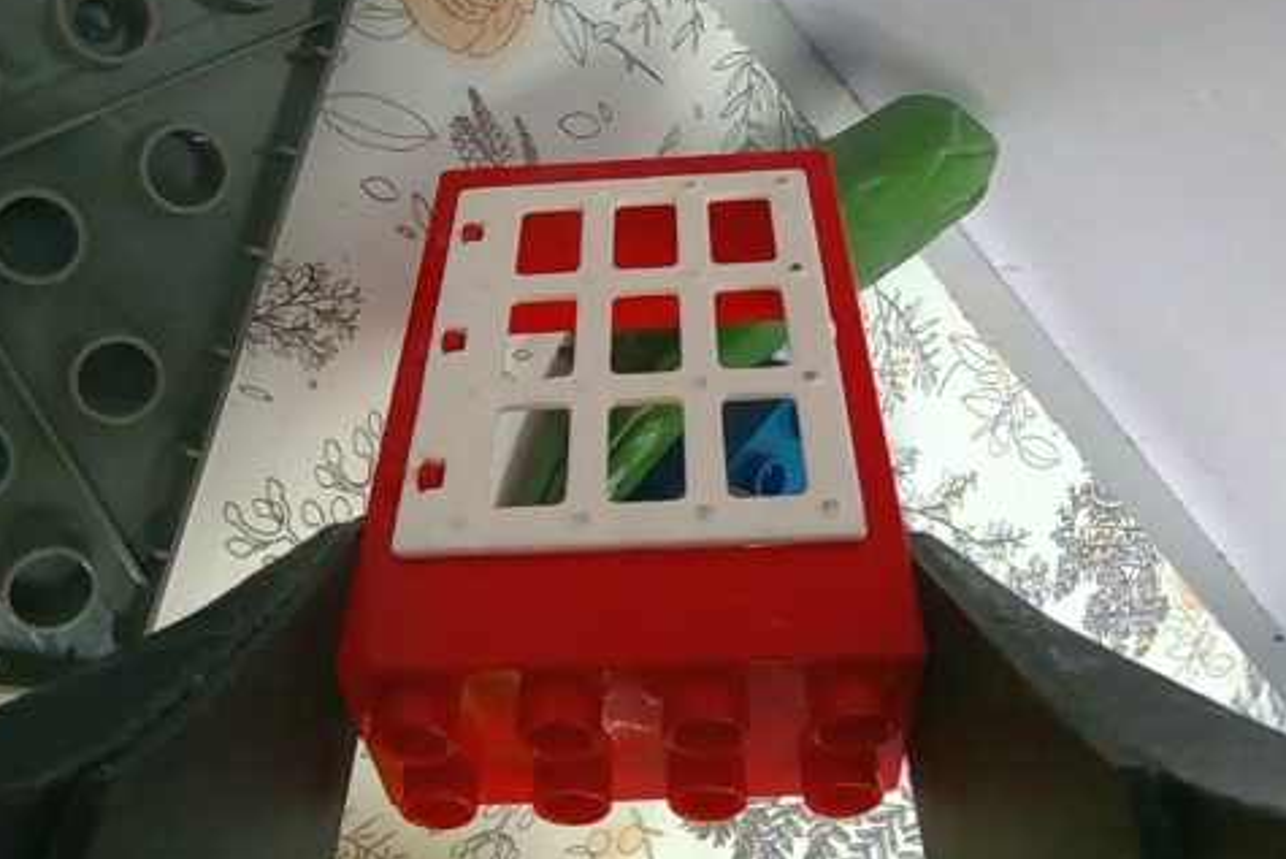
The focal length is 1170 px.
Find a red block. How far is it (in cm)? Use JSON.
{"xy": [605, 651], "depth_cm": 12.0}
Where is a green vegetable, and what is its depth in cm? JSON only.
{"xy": [916, 150], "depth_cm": 23.2}
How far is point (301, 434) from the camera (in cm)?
19.9
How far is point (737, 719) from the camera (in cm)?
12.0
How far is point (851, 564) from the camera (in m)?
0.125
